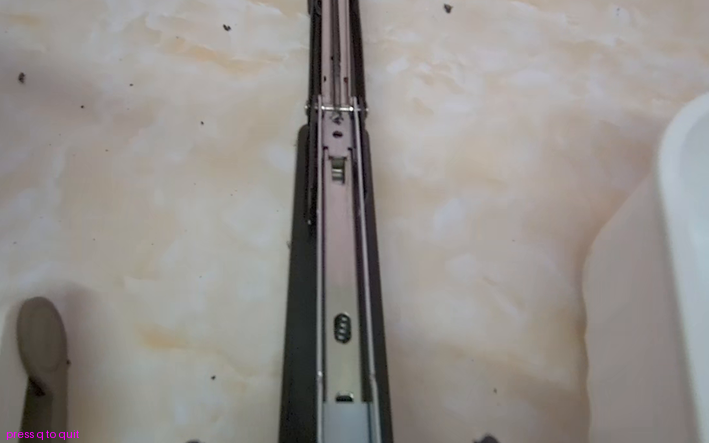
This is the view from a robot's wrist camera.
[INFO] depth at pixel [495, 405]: 15.2 centimetres
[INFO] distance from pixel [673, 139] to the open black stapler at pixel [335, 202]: 10.0 centimetres
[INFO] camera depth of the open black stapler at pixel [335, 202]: 15.0 centimetres
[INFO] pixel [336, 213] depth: 14.8 centimetres
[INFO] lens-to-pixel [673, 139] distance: 12.6 centimetres
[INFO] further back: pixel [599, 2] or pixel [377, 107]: Pixel [599, 2]
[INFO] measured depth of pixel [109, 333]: 15.0 centimetres
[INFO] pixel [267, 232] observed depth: 17.4 centimetres
